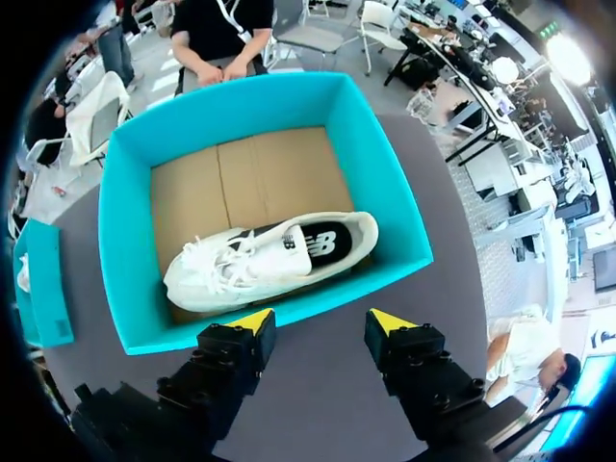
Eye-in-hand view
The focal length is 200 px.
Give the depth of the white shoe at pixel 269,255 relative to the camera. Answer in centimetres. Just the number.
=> 20.8
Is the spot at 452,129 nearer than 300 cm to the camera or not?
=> Yes
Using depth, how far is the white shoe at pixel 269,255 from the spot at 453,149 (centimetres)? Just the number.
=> 215.1
